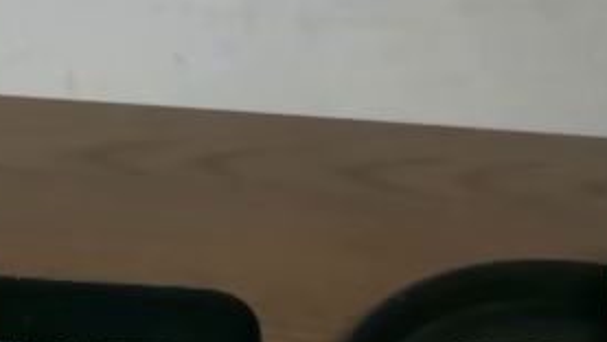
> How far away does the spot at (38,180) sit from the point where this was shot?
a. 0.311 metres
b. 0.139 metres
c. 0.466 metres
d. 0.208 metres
c
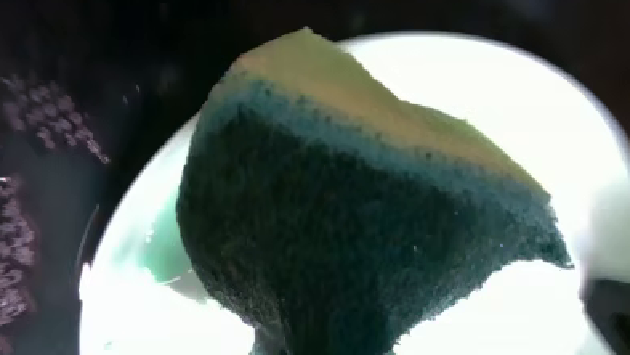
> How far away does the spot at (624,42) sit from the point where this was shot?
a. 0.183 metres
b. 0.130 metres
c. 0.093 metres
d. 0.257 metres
a
